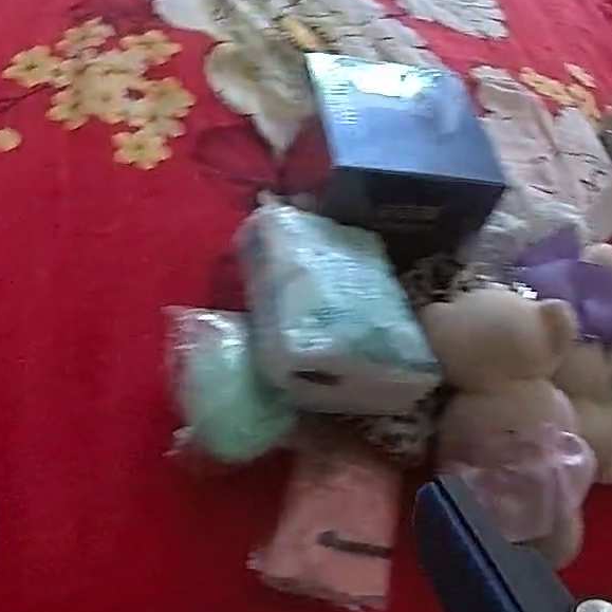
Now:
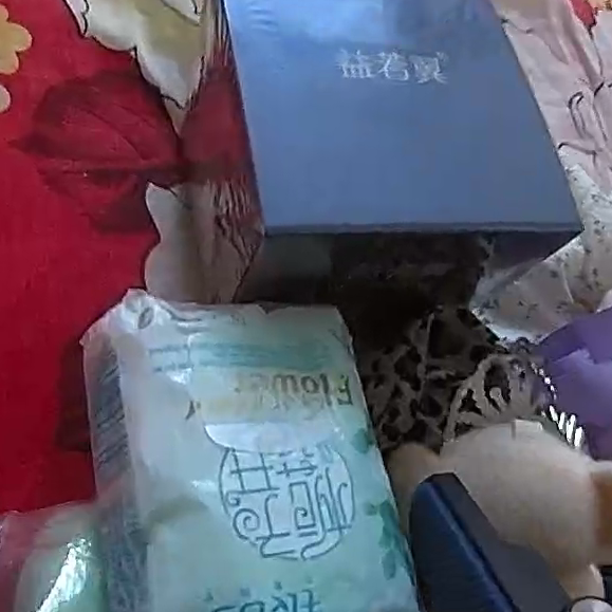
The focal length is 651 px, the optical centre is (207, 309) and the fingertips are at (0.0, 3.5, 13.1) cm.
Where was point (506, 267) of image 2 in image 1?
[477, 230]
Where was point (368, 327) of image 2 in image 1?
[396, 256]
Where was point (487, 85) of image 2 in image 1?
[456, 123]
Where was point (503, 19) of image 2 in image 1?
[488, 110]
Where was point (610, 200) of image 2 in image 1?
[548, 200]
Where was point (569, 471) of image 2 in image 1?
[525, 305]
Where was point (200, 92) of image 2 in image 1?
[295, 139]
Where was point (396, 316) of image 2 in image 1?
[413, 252]
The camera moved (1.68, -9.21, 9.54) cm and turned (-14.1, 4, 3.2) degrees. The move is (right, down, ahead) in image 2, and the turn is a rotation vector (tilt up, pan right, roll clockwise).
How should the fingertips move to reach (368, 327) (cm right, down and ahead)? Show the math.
Same point in image 1: (396, 256)
Lens distortion: small
Corrected for the turn = (396, 256) rotated by (14.1, -4, -3.2) degrees = (348, 81)
Disparity in y = 81 - 327 = -246 px
Pixels from centre = 81 - 309 = -228 px
Depth = (focal length × move down - pixels from centre × move ahead) / disparity = (651 × (-9.21) - (-228) × 9.54) / (-246) = (-5995.71 - (-2175.12)) / (-246) = -3820.59 / (-246) = 15.5 cm
Right of the camera = (x - centre x) × depth / focal length = (368 - 207) × 15.5 / 651 = 3.8 cm
Down from the camera = (y - centre y) × depth / focal length = (327 - 309) × 15.5 / 651 = 0.4 cm
From the fingertips = (right, down, depth) - fingertips = (3.8, 0.4, 15.5) - (0.0, 3.5, 13.1) = (3.8, -3.1, 2.4) cm
Between the fingers? no
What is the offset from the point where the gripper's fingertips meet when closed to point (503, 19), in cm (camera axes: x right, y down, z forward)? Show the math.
Same point in image 1: (488, 110)
Lens distortion: too large to triangulate
Depth by eye ≈ 21.7 cm
Right of the camera ≈ 11.6 cm
Down from the camera ≈ -11.4 cm
From the fingertips = (right, down, depth) - fingertips = (11.6, -11.4, 21.7) - (0.0, 3.5, 13.1) = (11.6, -14.9, 8.6) cm
Between the fingers? no
